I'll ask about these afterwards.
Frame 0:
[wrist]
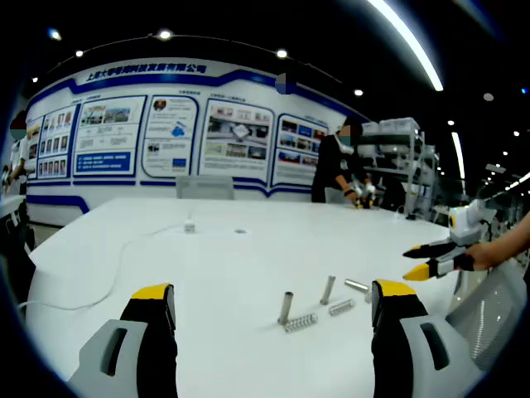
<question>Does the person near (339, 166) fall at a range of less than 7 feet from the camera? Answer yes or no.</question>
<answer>Yes.</answer>
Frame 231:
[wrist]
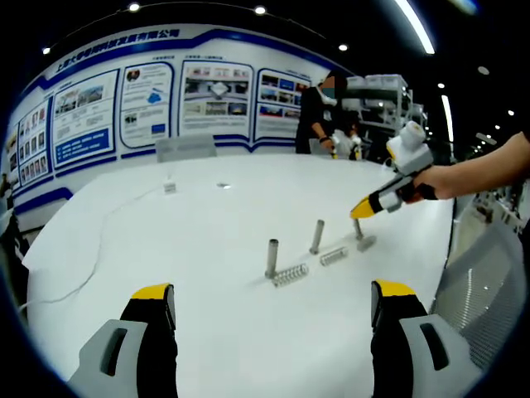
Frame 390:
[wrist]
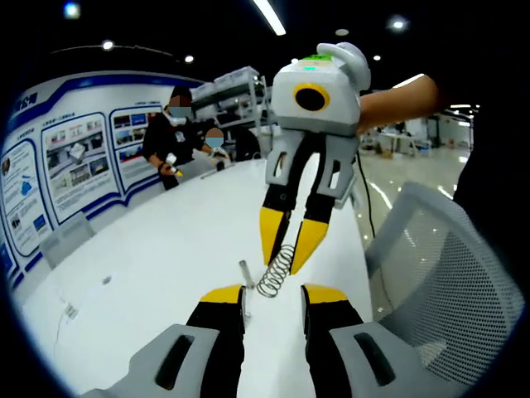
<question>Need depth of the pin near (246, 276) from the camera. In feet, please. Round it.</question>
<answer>1</answer>
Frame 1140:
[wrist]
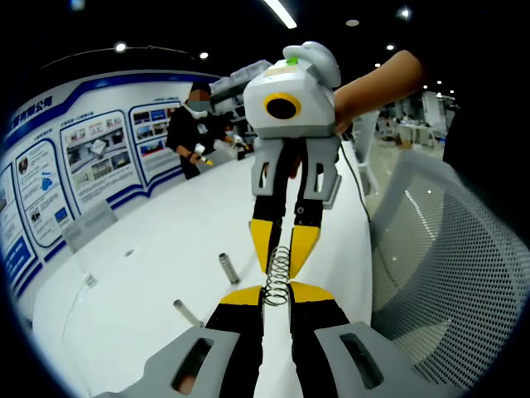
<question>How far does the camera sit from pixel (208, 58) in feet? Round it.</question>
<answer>9</answer>
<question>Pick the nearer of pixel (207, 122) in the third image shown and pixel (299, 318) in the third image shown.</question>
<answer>pixel (299, 318) in the third image shown</answer>
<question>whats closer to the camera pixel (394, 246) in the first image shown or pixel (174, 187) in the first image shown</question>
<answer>pixel (394, 246) in the first image shown</answer>
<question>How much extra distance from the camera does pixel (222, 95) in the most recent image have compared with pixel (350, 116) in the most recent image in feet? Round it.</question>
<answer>7</answer>
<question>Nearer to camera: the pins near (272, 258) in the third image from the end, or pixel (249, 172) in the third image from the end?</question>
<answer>pins near (272, 258) in the third image from the end</answer>
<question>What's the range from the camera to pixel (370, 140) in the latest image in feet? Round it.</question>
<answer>3</answer>
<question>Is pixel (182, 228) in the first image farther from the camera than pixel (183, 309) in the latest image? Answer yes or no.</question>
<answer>Yes.</answer>
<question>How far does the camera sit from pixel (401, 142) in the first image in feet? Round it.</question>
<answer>7</answer>
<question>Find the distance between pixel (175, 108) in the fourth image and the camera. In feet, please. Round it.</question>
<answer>7</answer>
